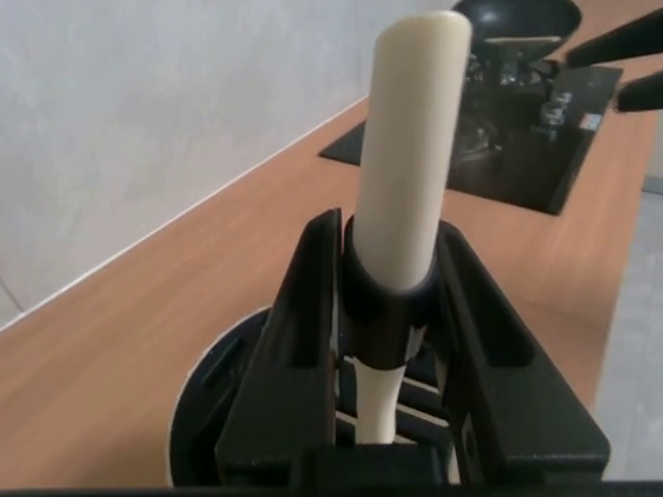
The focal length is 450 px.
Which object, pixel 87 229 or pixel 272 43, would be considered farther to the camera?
pixel 272 43

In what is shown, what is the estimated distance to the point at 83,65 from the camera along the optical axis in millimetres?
484

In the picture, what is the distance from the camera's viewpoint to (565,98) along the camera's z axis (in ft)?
2.991

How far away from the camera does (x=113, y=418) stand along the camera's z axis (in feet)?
1.268

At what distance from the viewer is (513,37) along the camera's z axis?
37.12 inches

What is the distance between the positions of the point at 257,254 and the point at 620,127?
73.3cm

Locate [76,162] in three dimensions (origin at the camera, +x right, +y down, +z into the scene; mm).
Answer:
(-283, -96, 511)

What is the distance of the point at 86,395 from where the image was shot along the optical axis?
40.8 cm

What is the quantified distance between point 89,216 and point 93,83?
0.150 metres

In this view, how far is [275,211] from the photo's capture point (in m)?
0.658

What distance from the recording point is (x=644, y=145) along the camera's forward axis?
0.767m

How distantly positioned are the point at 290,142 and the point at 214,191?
0.655 ft

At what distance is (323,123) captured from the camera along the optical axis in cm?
92.1

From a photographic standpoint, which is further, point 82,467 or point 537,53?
point 537,53

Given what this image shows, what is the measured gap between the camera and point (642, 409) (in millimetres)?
1149

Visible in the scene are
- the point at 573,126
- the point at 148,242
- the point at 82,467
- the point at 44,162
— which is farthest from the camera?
the point at 573,126

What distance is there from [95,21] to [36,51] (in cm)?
7.2

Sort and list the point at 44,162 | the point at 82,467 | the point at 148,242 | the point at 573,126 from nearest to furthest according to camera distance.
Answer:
1. the point at 82,467
2. the point at 44,162
3. the point at 148,242
4. the point at 573,126

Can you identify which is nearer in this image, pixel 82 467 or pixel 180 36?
pixel 82 467

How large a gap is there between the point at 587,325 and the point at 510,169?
336 mm

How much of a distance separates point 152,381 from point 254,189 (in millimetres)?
371

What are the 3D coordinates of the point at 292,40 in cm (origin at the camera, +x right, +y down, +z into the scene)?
(-6.6, -34.6, 75.7)

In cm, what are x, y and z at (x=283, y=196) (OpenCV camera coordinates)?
(-7.3, -7.9, 69.6)
